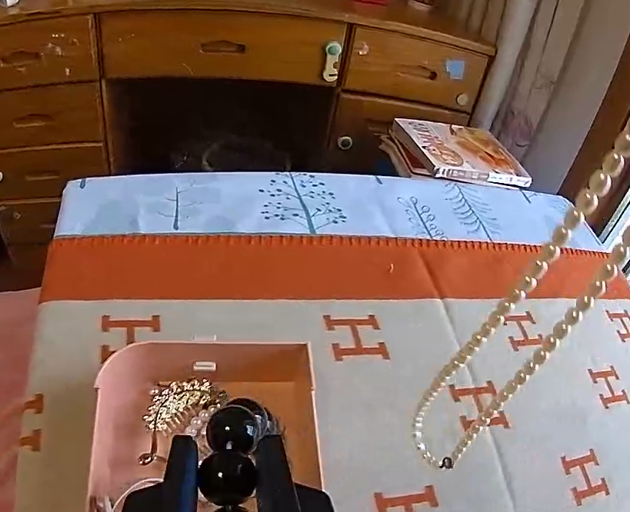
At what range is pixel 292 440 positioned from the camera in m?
0.296

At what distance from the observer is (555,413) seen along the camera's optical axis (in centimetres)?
36.0

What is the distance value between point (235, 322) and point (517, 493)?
0.842 feet

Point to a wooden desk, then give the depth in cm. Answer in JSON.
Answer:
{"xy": [221, 57], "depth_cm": 89.8}

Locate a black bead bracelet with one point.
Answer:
[231,471]

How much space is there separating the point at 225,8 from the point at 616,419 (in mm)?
895

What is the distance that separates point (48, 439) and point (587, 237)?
2.159 feet

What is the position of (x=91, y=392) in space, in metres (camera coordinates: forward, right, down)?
(0.289, -0.152, 0.092)

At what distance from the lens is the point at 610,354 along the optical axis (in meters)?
0.428

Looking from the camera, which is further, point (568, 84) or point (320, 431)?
point (568, 84)

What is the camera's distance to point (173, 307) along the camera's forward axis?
14.00 inches

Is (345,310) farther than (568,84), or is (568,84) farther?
(568,84)

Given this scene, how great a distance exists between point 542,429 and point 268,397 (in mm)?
233

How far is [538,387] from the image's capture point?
1.232ft

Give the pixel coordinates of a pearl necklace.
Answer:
(514, 340)

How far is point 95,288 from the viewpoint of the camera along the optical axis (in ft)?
1.158

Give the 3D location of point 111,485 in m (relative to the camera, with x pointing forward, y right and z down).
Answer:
(0.242, -0.121, 0.138)

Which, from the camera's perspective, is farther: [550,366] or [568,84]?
[568,84]

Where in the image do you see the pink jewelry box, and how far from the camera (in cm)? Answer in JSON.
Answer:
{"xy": [301, 361], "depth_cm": 30.2}

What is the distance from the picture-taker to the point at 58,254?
0.370 m

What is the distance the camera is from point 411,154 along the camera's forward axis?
87.0 cm
